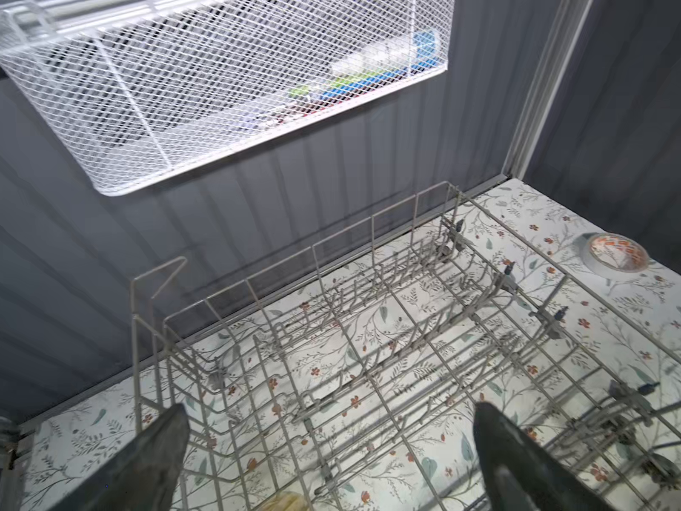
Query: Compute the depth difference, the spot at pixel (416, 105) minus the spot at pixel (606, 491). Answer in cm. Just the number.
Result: 15
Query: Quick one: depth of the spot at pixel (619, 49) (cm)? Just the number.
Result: 51
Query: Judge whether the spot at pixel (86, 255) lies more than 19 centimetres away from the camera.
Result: yes
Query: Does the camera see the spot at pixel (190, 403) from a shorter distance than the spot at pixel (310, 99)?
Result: no
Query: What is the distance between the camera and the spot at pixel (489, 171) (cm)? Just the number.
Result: 75
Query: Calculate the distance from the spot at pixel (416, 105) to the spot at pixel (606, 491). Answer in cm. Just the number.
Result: 57
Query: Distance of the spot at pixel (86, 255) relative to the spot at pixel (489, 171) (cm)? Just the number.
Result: 85
